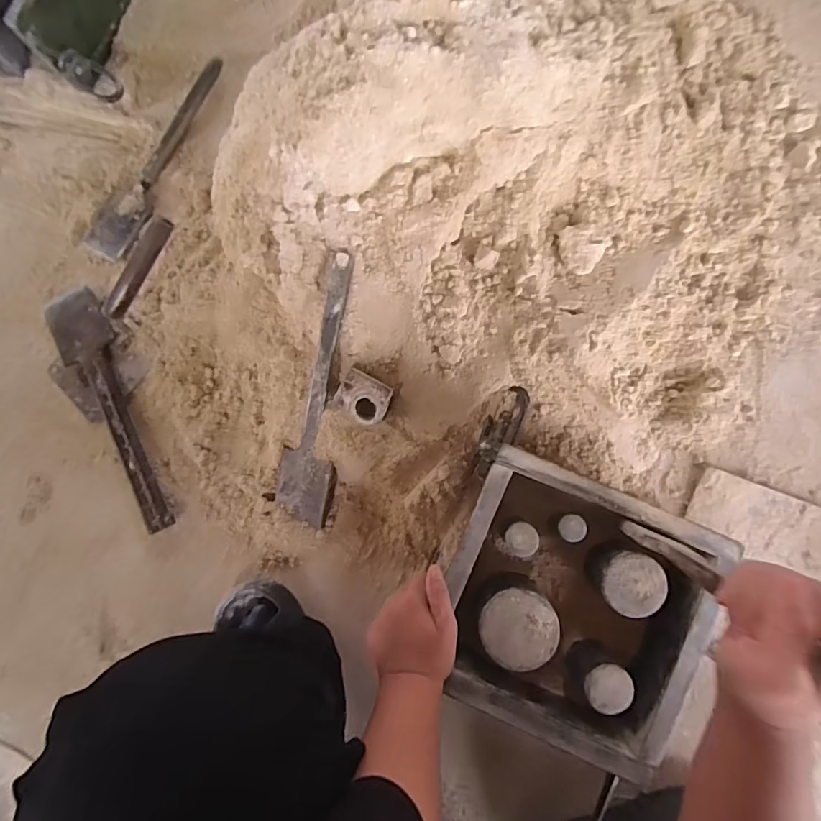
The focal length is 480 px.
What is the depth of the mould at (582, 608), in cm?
48.5
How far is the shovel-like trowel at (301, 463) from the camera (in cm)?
55.3
